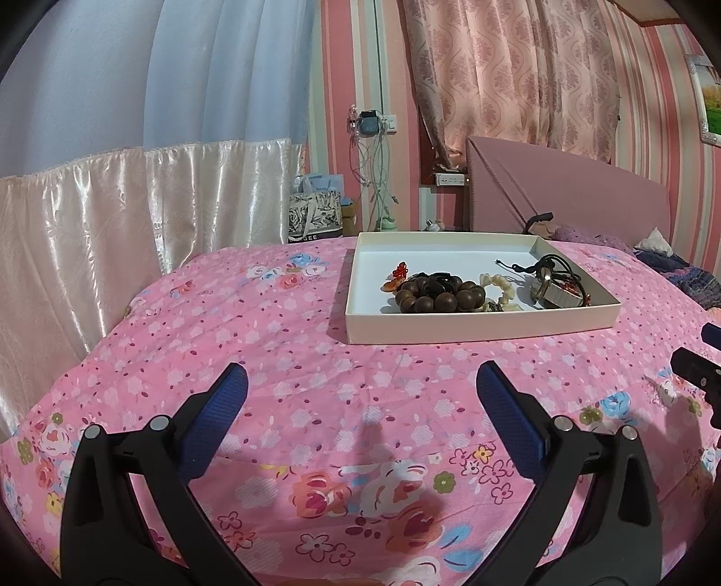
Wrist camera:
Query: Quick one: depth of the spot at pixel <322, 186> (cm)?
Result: 121.7
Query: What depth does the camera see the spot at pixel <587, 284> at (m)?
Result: 0.288
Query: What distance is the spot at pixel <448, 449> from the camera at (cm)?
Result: 15.1
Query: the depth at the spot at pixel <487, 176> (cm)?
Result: 114.6
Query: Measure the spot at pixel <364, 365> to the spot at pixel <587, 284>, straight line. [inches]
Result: 12.6
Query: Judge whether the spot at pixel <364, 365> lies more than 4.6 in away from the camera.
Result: Yes
